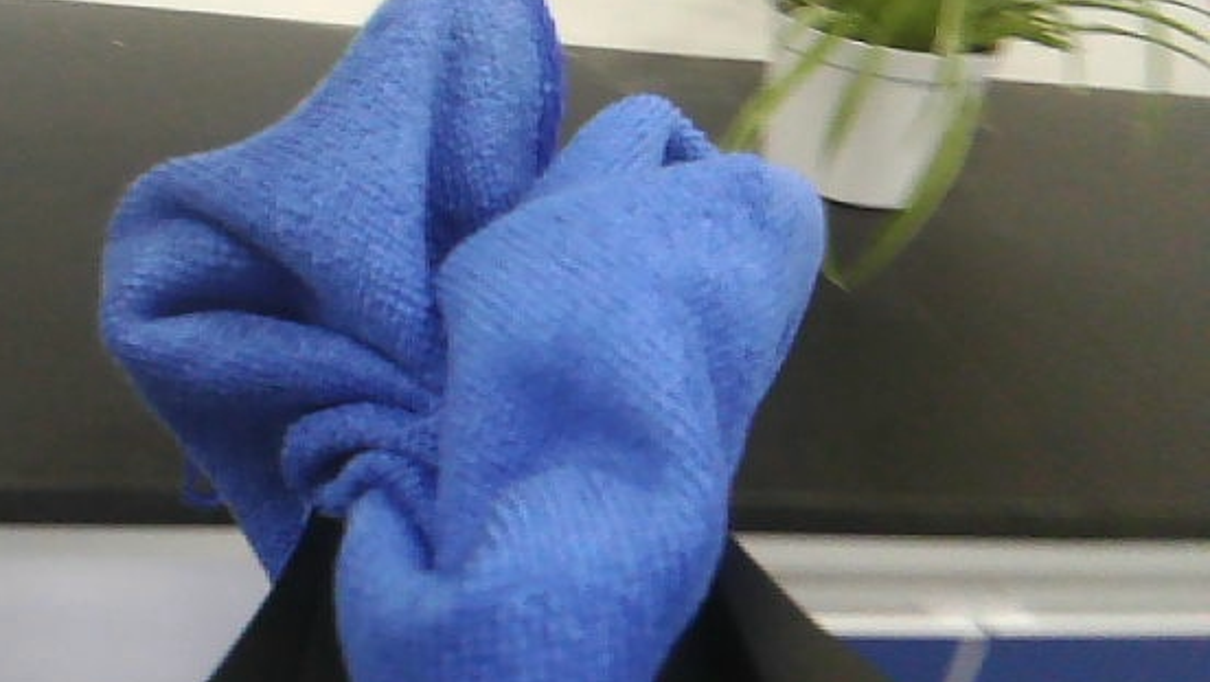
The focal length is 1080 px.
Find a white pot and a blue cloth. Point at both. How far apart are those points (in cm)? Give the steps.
White pot: at (866, 134), depth: about 82.9 cm
Blue cloth: at (465, 393), depth: about 9.1 cm
Gap in the image plane: about 30.5 cm
Depth gap = 82.9 - 9.1 = 73.8 cm
Distance = sqrt(gap in the image plane^2 + depth gap^2) = sqrt(30.5^2 + 73.8^2) = 79.9 cm
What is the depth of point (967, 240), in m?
0.829
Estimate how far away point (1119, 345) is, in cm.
70.2
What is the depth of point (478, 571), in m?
0.080
